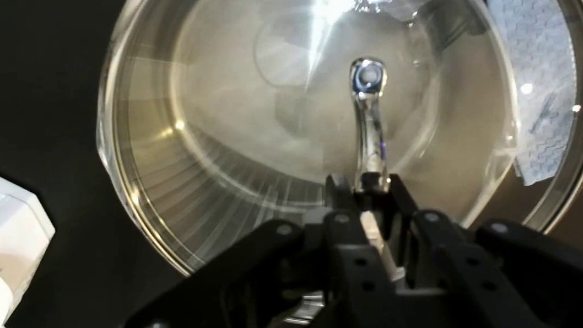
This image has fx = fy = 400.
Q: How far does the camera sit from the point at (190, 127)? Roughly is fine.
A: 13 inches
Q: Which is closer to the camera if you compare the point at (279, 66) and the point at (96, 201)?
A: the point at (279, 66)
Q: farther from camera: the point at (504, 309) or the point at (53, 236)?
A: the point at (53, 236)
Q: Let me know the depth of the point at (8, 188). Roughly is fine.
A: 16 inches
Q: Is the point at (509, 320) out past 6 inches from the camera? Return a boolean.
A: false
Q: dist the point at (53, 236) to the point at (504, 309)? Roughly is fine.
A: 19 inches
